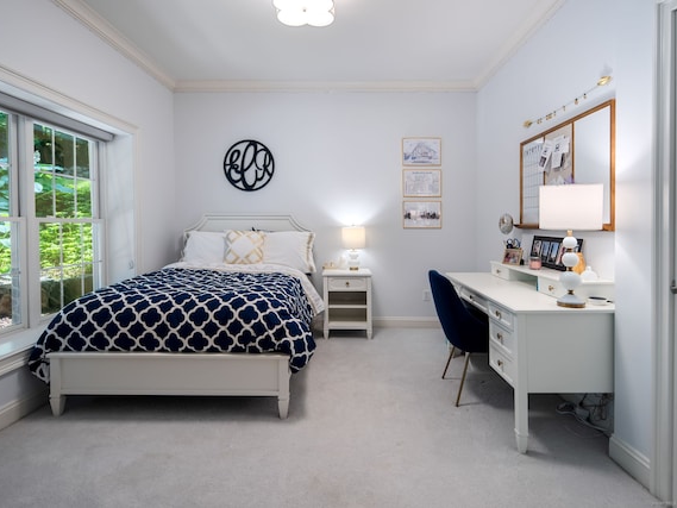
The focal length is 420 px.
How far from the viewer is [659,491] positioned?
1.72 meters

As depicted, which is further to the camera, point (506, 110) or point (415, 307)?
point (415, 307)

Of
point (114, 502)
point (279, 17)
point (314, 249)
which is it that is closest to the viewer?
point (114, 502)

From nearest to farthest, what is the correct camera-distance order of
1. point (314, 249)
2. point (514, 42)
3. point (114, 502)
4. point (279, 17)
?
1. point (114, 502)
2. point (279, 17)
3. point (514, 42)
4. point (314, 249)

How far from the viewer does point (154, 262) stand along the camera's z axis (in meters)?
3.99

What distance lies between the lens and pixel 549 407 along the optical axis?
257cm

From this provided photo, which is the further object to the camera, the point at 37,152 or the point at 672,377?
the point at 37,152

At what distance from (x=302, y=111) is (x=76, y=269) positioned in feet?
8.54

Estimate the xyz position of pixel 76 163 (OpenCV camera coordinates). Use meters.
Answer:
(-2.08, -0.72, 3.29)

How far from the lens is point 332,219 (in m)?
4.46

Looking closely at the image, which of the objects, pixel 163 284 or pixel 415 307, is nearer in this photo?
pixel 163 284

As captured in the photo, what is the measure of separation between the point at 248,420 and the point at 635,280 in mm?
2052

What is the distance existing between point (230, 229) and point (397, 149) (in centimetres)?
195

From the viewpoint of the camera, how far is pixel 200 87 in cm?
433

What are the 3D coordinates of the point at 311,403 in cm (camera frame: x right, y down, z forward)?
(-17, 93, 261)

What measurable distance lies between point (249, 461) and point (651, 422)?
68.6 inches

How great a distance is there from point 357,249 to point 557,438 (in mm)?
2615

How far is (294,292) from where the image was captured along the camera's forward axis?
3.22 meters

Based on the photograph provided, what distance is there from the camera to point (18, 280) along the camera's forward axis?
2.69 meters

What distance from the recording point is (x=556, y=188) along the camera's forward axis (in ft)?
7.10

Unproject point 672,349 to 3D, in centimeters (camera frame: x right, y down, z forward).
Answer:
(131, 37, 169)

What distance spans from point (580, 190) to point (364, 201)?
255 cm

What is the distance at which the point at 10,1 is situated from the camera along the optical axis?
2.25 metres
